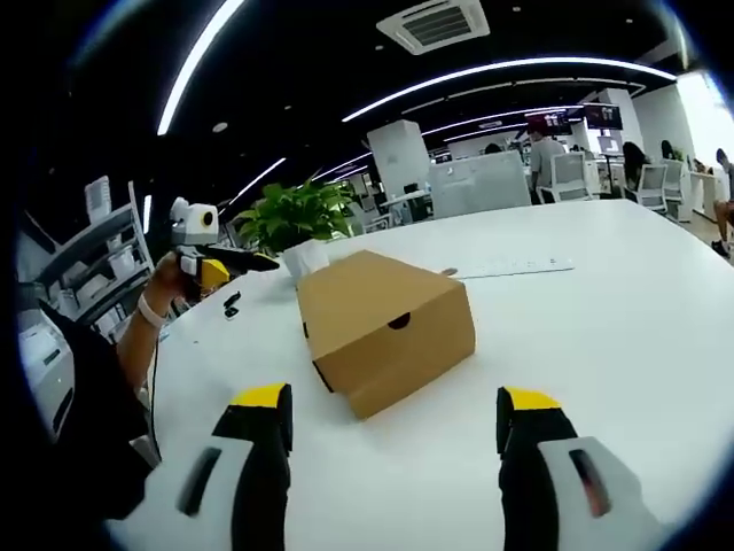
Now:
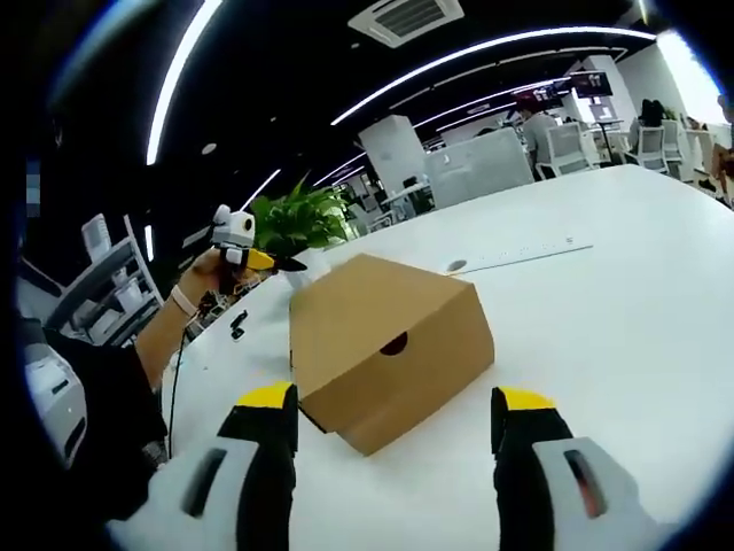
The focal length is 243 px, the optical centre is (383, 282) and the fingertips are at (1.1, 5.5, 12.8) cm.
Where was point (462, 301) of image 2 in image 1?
[454, 296]
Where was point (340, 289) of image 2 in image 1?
[344, 277]
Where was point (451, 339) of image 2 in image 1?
[442, 325]
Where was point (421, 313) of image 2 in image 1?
[420, 301]
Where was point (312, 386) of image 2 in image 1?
[326, 349]
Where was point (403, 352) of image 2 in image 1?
[405, 327]
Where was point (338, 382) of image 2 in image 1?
[350, 348]
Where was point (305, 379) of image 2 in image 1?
[318, 344]
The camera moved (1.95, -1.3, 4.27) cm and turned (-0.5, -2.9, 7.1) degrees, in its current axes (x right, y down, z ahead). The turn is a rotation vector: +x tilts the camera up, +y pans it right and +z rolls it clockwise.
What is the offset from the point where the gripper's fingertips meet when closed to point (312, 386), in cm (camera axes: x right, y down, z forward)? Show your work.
Match in image 1: (326, 349)
Lens distortion: too large to triangulate
Depth by eye ≈ 15.2 cm
Right of the camera ≈ -4.9 cm
Down from the camera ≈ 7.2 cm
From the fingertips = (right, down, depth) - fingertips = (-4.9, 7.2, 15.2) - (1.1, 5.5, 12.8) = (-6.0, 1.7, 2.4) cm
Between the fingers? no
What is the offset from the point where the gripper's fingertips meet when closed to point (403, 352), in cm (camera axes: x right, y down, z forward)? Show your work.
Match in image 1: (405, 327)
Lens distortion: small
Without the rotation = (405, 327) rotated by (0.5, 2.9, -7.1) degrees = (423, 321)
Disparity in y = 321 - 352 = -31 px
Pixels from centre = 321 - 282 = 39 px
Depth = (focal length * move down - pixels from centre * move ahead) / disparity = (243 * (-1.3) - 39 * 4.27) / (-31) = (-315.9 - 166.53) / (-31) = -482.43 / (-31) = 15.6 cm
Right of the camera ≈ 1.3 cm
Down from the camera ≈ 4.7 cm
From the fingertips = (right, down, depth) - fingertips = (1.3, 4.7, 15.6) - (1.1, 5.5, 12.8) = (0.2, -0.8, 2.8) cm
Between the fingers? no
